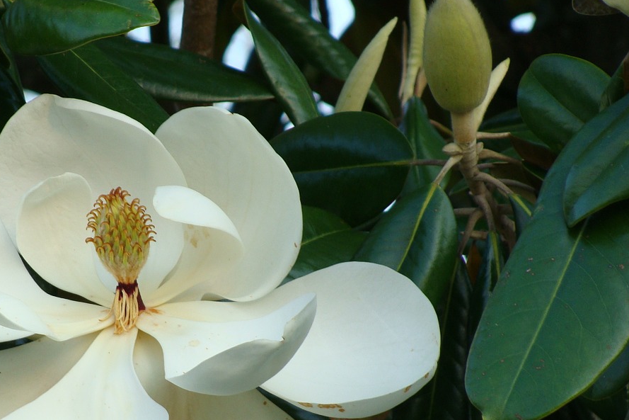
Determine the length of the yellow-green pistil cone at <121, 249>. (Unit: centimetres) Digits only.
5.3
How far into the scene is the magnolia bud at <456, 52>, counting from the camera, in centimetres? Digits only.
56.7
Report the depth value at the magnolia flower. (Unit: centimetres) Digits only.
52.3
